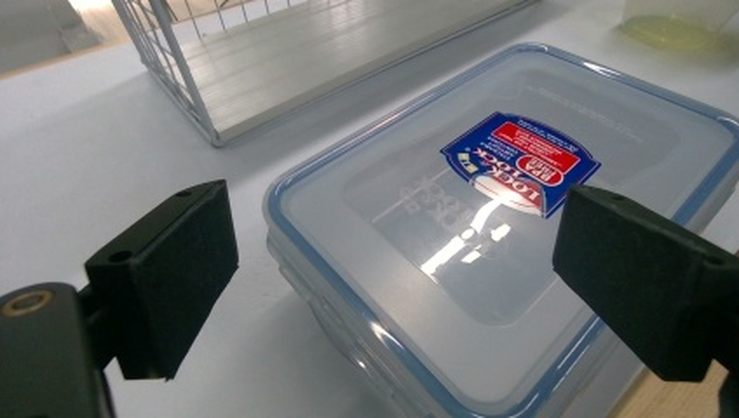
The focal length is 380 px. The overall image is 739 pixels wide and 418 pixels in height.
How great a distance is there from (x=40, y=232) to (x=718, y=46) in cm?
55.6

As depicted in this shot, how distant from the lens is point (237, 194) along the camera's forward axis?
0.801 ft

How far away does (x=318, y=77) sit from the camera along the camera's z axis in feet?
0.99

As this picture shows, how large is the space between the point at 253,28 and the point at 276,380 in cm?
33.0

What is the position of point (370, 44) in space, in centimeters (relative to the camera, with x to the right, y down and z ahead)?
(0.1, -14.7, 33.6)

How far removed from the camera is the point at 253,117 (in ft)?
0.90

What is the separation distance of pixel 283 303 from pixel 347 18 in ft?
0.98

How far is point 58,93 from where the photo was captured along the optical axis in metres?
0.33

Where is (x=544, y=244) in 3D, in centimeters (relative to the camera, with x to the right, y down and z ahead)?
(6.3, 1.3, 13.7)

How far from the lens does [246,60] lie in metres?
0.33

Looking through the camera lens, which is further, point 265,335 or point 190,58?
point 190,58

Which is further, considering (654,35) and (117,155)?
(654,35)

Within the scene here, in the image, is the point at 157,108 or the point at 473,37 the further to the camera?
the point at 473,37

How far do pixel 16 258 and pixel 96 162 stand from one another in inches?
3.16

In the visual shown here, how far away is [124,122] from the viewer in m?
0.30

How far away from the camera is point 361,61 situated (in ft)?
1.04

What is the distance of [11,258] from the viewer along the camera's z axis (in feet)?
0.72

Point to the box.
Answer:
(487, 227)
